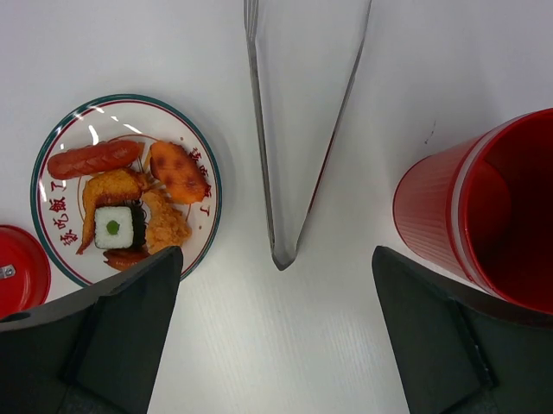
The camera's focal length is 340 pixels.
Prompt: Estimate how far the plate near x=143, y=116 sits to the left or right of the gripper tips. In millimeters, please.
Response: Left 132 millimeters.

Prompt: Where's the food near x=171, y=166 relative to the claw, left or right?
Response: Left.

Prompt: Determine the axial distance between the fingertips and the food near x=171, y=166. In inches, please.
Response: 6 inches.

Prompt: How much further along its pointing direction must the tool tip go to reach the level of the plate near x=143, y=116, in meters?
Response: 0.20 meters.

